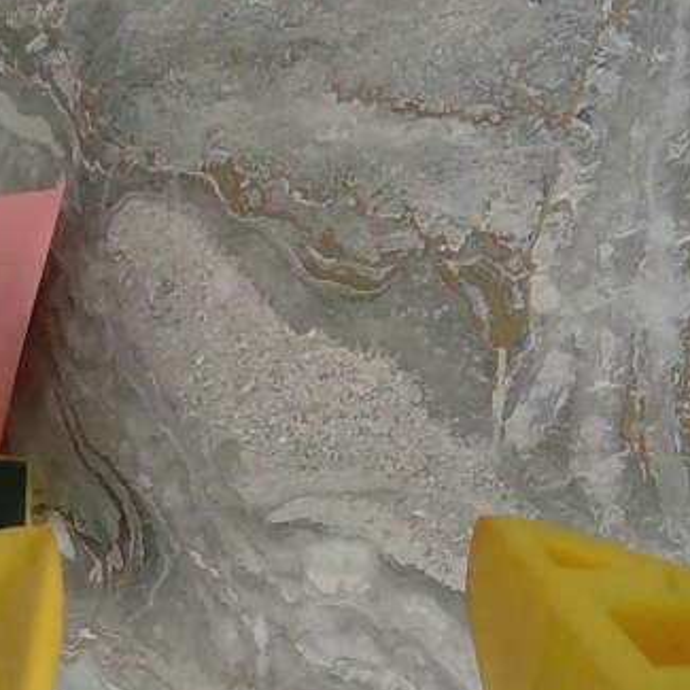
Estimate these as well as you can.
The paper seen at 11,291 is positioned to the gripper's left.
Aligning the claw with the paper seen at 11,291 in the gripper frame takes 9.8 cm to the left and 8.4 cm down.
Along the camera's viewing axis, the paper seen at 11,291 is 33.0 cm out.
